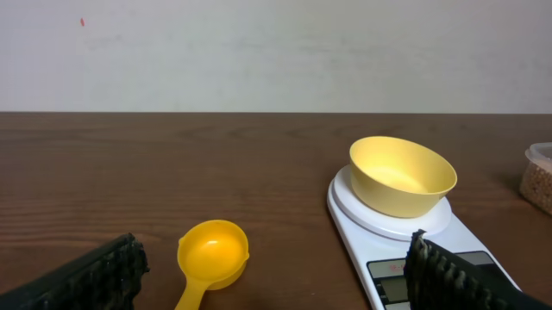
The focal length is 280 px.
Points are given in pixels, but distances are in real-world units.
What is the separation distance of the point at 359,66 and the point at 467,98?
0.327 meters

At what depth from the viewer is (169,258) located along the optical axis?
281mm

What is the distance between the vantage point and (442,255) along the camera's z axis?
0.257 ft

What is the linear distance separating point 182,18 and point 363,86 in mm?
404

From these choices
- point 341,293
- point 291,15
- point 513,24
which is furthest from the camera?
point 513,24

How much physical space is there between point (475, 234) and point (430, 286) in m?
0.341

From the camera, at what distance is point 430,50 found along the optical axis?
62.8cm

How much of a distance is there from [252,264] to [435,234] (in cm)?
20.0

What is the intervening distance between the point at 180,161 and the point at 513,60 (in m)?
0.812

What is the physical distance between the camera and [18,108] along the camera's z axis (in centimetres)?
52.6

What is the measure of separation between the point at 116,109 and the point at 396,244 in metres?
0.556

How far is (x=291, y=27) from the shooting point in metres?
0.546

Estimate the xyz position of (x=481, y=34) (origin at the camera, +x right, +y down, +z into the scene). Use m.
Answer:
(0.465, -0.279, 0.632)

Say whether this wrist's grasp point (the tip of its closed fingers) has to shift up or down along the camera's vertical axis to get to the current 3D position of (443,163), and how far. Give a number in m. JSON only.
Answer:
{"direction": "up", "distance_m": 0.025}

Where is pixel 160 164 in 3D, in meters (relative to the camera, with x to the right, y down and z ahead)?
(-0.175, 0.014, 0.418)

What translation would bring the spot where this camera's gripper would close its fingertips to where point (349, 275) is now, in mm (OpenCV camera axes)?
(74, 88, 188)

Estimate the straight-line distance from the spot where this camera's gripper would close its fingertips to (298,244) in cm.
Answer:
22.8

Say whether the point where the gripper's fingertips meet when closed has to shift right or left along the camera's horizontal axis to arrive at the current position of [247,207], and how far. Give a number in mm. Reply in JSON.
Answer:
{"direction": "left", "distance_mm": 38}

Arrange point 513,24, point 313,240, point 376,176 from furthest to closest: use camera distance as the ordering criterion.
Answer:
point 513,24, point 376,176, point 313,240

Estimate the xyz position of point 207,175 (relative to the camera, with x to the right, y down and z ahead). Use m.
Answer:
(-0.102, 0.028, 0.407)

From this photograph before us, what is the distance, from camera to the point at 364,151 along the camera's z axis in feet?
1.179

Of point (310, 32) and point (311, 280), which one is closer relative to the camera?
point (311, 280)

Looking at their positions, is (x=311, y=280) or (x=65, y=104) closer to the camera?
(x=311, y=280)

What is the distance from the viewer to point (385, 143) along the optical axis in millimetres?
367

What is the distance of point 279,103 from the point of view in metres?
0.621

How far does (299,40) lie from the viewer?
0.562m
